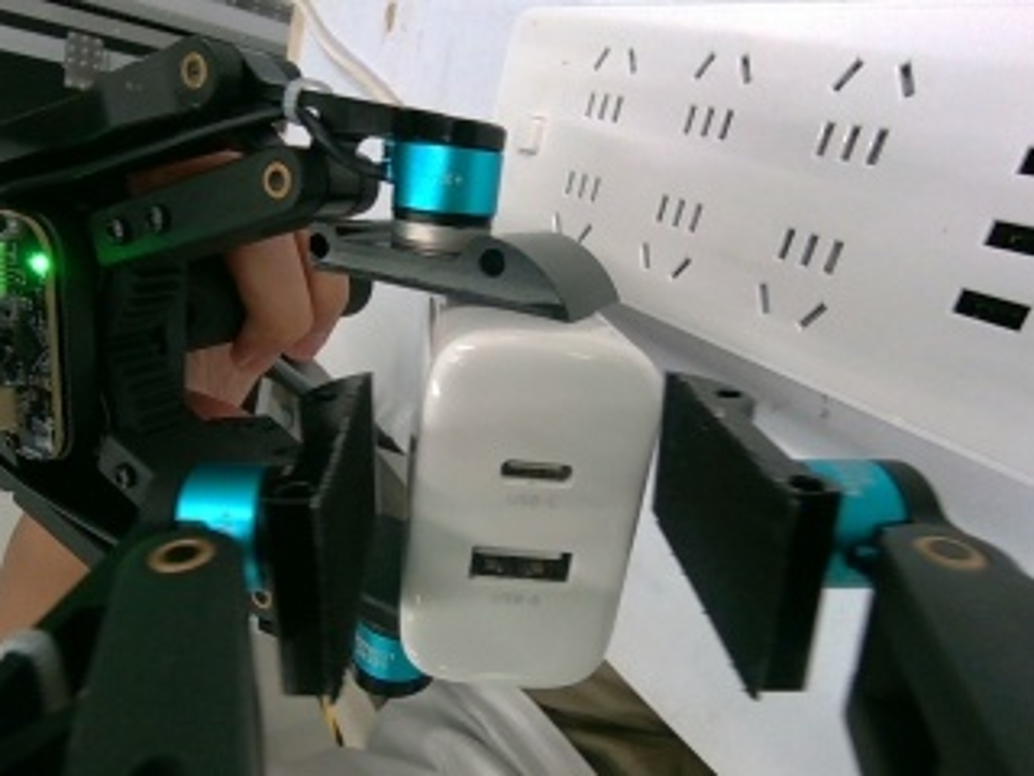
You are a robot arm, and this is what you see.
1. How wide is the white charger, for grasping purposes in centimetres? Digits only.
2.2
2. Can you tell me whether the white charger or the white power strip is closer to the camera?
white charger
